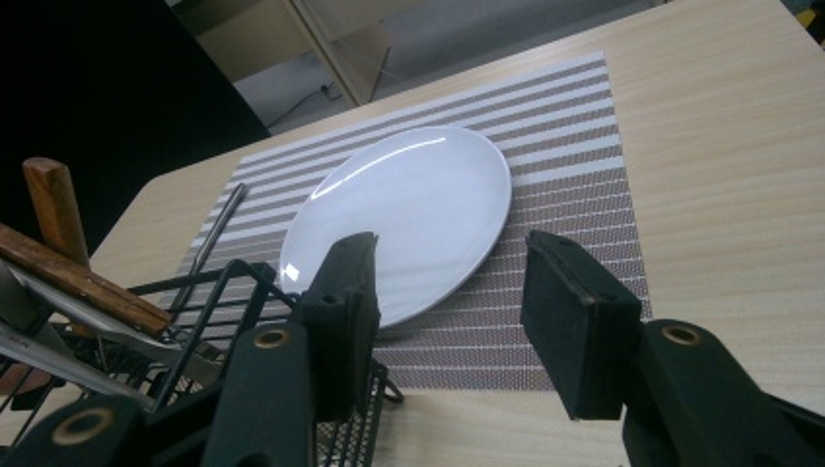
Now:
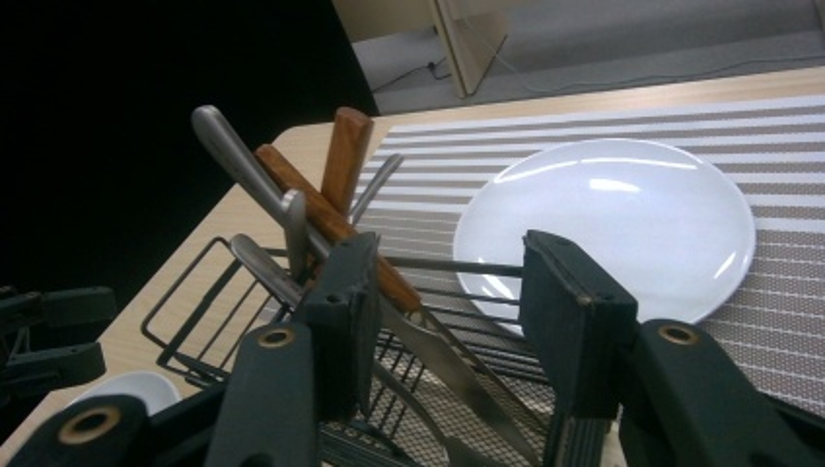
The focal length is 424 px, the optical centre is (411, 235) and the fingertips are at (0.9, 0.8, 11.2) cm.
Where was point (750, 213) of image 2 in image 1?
[509, 172]
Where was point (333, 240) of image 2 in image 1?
[61, 284]
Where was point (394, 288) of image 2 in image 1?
[137, 316]
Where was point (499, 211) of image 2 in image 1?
[320, 219]
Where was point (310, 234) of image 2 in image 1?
[31, 285]
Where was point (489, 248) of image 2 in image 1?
[308, 257]
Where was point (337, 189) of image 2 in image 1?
[56, 236]
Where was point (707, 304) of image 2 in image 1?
[471, 262]
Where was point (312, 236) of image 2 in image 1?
[35, 286]
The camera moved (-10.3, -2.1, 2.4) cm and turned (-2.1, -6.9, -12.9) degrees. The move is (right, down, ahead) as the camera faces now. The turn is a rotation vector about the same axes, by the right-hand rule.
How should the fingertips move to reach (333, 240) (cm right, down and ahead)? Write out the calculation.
Same point in image 1: (61, 284)
Lens distortion: small
Without the rotation = (61, 284) rotated by (2.1, 6.9, 12.9) degrees = (139, 198)
Disparity in x = 139 - 333 = -194 px
Pixels from centre = 139 - 411 = -272 px
Depth = (focal length * move right - pixels from centre * move ahead) / disparity = (424 * (-10.3) - (-272) * 2.4) / (-194) = (-4367.2 - (-652.8)) / (-194) = -3714.4 / (-194) = 19.1 cm
Right of the camera = (x - centre x) * depth / focal length = (333 - 411) * 19.1 / 424 = -3.5 cm
Down from the camera = (y - centre y) * depth / focal length = (240 - 235) * 19.1 / 424 = 0.2 cm
From the fingertips = (right, down, depth) - fingertips = (-3.5, 0.2, 19.1) - (0.9, 0.8, 11.2) = (-4.4, -0.6, 7.9) cm
Between the fingers? no
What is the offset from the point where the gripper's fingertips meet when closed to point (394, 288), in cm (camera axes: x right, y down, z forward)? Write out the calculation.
Same point in image 1: (137, 316)
Lens distortion: small
Without the rotation = (137, 316) rotated by (2.1, 6.9, 12.9) degrees = (197, 242)
Disparity in x = 197 - 394 = -197 px
Pixels from centre = 197 - 411 = -214 px
Depth = (focal length * move right - pixels from centre * move ahead) / disparity = (424 * (-10.3) - (-214) * 2.4) / (-197) = (-4367.2 - (-513.6)) / (-197) = -3853.6 / (-197) = 19.6 cm
Right of the camera = (x - centre x) * depth / focal length = (394 - 411) * 19.6 / 424 = -0.8 cm
Down from the camera = (y - centre y) * depth / focal length = (288 - 235) * 19.6 / 424 = 2.5 cm
From the fingertips = (right, down, depth) - fingertips = (-0.8, 2.5, 19.6) - (0.9, 0.8, 11.2) = (-1.7, 1.7, 8.4) cm
Between the fingers? no
